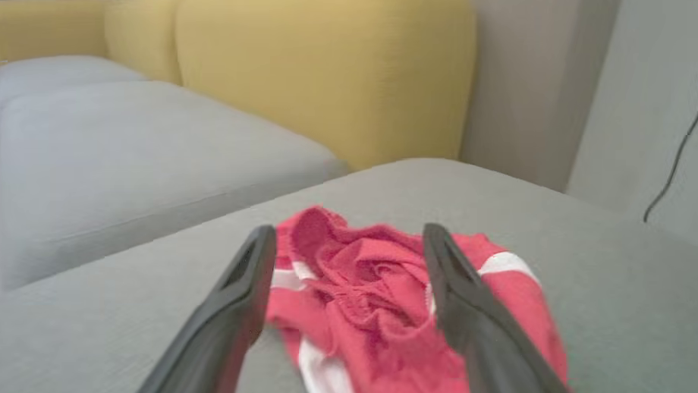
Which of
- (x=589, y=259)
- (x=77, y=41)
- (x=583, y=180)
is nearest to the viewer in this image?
(x=589, y=259)

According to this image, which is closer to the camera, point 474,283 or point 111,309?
point 474,283

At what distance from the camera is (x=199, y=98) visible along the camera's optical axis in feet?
3.65

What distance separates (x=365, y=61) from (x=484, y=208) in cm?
39.3

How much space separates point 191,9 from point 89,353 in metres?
1.35

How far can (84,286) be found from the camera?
311 mm

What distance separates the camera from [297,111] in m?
0.90

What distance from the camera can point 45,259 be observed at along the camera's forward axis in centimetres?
45.0

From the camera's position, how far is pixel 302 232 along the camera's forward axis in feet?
0.98

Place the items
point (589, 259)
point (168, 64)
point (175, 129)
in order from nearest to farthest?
1. point (589, 259)
2. point (175, 129)
3. point (168, 64)

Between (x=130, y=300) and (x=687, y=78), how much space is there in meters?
1.10

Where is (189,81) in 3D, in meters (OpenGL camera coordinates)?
(-0.617, 0.445, -1.433)

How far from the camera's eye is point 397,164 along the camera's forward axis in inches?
24.90

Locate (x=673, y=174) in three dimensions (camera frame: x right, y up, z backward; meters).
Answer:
(0.763, 0.051, -0.849)

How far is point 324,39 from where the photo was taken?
0.78 metres

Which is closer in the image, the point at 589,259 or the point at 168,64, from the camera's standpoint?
the point at 589,259

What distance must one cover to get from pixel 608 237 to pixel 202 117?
32.03 inches

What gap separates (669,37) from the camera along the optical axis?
2.605 feet

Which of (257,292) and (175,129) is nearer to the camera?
(257,292)

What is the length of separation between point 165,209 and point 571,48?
2.648ft

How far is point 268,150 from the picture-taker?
27.78 inches

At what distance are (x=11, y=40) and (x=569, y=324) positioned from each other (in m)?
2.85

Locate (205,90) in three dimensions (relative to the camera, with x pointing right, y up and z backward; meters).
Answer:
(-0.507, 0.376, -1.317)
